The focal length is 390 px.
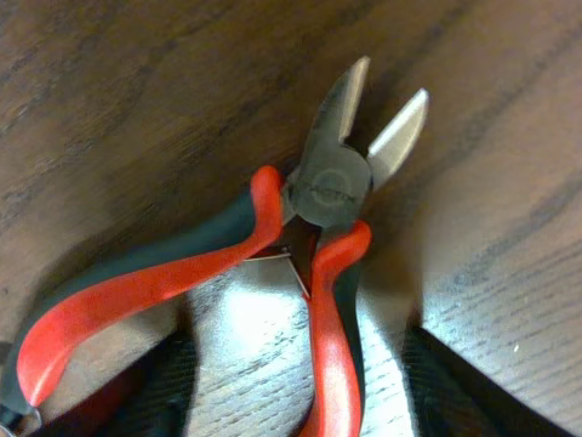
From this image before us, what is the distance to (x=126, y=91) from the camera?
0.072 metres

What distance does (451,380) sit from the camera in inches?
2.70

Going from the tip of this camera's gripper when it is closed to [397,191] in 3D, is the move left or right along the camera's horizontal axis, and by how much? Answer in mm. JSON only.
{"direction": "right", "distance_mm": 21}

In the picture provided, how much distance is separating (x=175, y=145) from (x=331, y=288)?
0.134ft

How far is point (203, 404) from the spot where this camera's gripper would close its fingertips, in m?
0.029

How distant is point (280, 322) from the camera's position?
93 mm

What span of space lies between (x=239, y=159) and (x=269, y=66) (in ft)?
0.060

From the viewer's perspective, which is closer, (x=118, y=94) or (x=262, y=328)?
(x=118, y=94)

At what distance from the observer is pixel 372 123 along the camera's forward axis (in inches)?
2.90

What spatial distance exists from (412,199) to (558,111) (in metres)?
0.031

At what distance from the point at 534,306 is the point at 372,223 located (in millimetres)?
44

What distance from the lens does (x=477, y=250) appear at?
0.277 feet

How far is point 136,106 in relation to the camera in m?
0.073

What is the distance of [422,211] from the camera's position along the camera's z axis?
0.081 meters

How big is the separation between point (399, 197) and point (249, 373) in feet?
0.189

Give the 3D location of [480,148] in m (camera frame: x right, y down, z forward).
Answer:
(0.037, -0.013, 0.075)

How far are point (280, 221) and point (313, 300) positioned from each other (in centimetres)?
1.8

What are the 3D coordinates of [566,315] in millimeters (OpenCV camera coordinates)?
(65, 23, 91)

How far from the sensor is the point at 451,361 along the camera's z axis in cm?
7.4

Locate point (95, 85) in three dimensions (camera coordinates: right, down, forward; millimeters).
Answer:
(-36, -24, 72)

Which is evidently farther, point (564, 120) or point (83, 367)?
point (83, 367)

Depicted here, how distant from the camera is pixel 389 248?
0.084 m

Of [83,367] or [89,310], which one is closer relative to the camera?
[89,310]

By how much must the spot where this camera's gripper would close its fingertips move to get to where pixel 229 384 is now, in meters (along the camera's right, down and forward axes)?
(-0.016, 0.008, 0.006)
